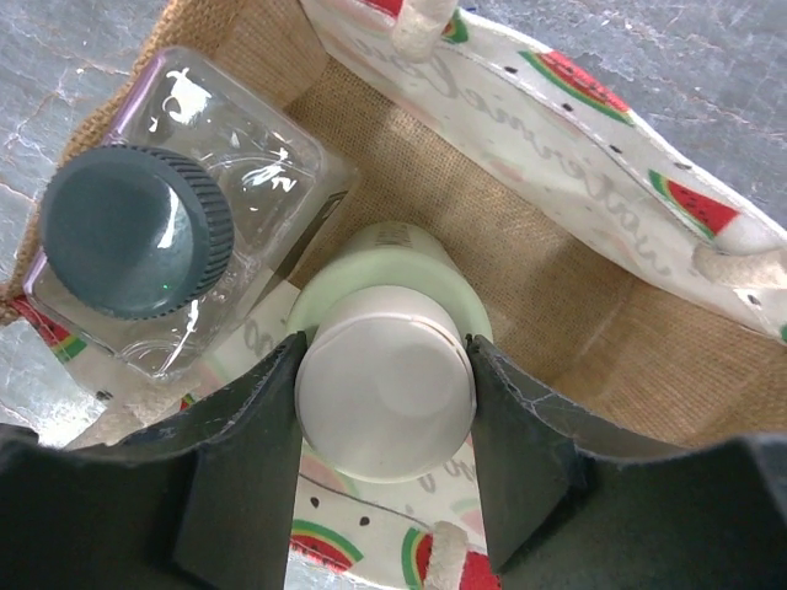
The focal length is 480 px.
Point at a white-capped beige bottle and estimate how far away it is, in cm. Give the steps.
Pixel: (386, 316)
Endpoints: (303, 360), (463, 344)
Size in the image = sqrt((463 - 303)^2 + (360 - 344)^2) = 161 px
Actual size: about 4.2 cm
Depth = focal length * actual size / size in the image = 480 * 4.2 / 161 = 12.5 cm
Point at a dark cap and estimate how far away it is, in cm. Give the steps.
Pixel: (138, 234)
Endpoints: (136, 146), (136, 318)
Size in the image = 318 - 146 = 172 px
Actual size: about 3.4 cm
Depth = focal length * actual size / size in the image = 480 * 3.4 / 172 = 9.5 cm
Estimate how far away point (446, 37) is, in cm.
12.8
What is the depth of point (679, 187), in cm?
12.8
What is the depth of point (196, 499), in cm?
6.2
